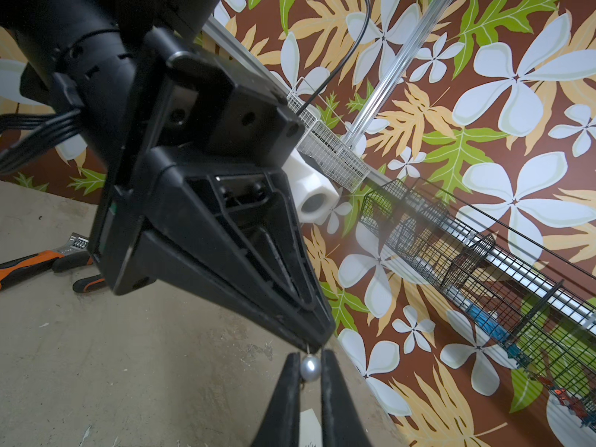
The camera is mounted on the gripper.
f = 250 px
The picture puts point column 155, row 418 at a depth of 11.6 in.
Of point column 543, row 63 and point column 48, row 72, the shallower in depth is point column 48, row 72.
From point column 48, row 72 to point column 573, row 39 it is 32.4 in.
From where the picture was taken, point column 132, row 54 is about 4.3 in away.
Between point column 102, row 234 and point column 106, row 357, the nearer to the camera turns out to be point column 102, row 234.
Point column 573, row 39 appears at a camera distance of 19.3 in.
